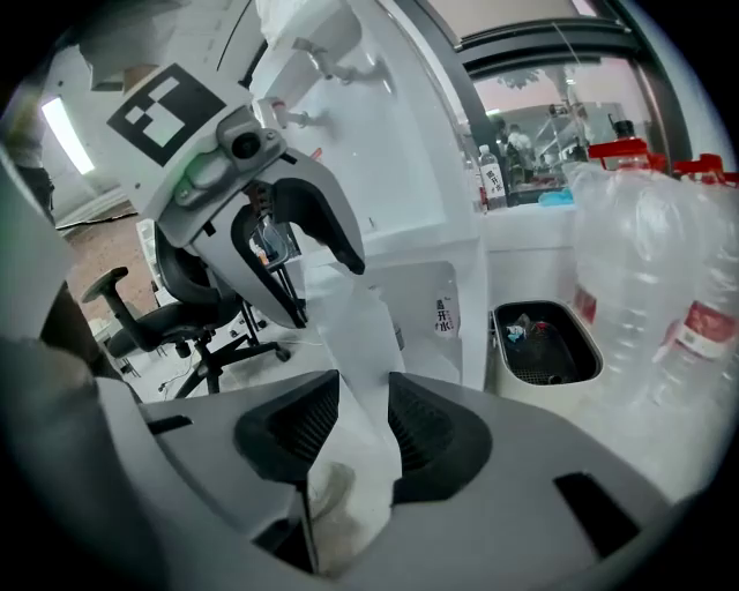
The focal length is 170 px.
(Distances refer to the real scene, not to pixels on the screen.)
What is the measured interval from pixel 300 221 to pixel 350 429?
0.468 meters

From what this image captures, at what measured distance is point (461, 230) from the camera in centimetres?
14.8

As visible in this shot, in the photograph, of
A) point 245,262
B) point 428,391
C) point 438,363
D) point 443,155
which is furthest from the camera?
point 438,363

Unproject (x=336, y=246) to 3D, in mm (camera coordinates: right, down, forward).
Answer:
(-24, -37, 134)

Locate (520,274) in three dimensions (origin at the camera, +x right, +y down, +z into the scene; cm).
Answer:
(41.1, -5.0, 37.9)

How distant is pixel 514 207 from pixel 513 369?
0.573 m

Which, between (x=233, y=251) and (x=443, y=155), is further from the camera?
(x=443, y=155)

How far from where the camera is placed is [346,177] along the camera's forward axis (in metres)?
0.221

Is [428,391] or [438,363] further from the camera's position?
[438,363]

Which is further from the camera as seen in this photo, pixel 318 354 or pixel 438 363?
pixel 318 354

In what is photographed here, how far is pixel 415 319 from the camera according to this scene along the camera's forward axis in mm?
402

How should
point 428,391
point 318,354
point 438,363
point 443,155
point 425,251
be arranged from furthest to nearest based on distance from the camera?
1. point 318,354
2. point 438,363
3. point 425,251
4. point 443,155
5. point 428,391

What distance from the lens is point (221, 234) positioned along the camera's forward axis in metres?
0.090

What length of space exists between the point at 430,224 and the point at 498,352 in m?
0.257

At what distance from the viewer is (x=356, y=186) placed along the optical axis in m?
0.220

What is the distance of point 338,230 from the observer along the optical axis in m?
0.127

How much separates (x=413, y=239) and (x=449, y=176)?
0.072 m

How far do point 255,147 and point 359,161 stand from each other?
0.510ft

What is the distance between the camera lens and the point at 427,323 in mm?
389

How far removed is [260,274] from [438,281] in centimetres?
31.0

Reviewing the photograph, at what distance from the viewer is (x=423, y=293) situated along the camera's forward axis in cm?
36.4

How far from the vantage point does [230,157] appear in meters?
0.074

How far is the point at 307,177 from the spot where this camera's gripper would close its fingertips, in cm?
14.3

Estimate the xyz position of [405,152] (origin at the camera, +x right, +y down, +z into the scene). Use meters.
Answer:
(0.042, -0.154, 0.159)

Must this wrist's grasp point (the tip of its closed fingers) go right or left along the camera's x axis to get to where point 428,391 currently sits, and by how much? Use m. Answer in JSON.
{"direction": "right", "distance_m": 0.038}

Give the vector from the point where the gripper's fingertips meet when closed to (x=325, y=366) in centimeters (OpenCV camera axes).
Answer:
(-15.4, 22.7, 51.3)

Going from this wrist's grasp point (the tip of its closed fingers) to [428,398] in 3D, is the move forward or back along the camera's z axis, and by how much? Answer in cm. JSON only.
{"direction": "back", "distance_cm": 3.5}
